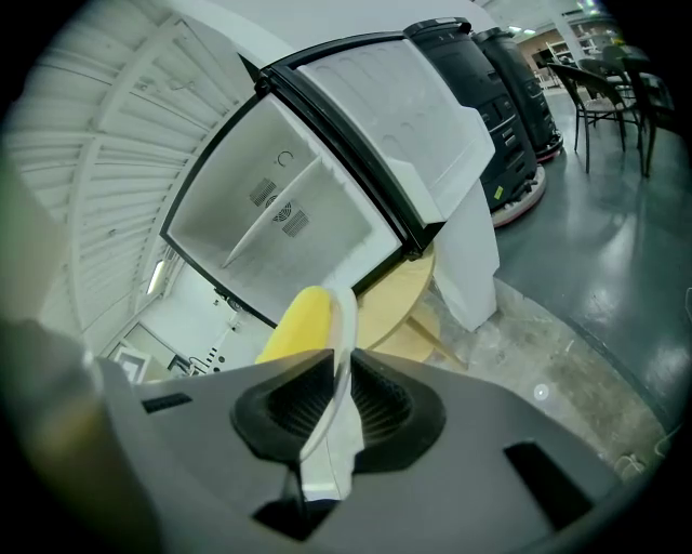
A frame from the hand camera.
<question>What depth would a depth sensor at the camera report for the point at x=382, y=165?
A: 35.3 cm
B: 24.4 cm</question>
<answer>B</answer>
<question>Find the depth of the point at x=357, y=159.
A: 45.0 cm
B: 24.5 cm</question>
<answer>B</answer>
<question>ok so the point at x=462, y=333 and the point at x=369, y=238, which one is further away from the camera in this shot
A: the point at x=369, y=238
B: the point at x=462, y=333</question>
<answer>B</answer>
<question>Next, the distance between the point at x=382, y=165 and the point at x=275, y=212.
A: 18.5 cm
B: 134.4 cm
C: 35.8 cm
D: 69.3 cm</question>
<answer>C</answer>
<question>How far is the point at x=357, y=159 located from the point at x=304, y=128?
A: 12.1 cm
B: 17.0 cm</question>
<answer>A</answer>
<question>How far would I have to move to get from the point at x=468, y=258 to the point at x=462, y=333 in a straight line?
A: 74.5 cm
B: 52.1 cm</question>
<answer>B</answer>
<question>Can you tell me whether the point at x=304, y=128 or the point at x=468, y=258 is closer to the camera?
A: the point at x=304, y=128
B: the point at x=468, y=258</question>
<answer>A</answer>
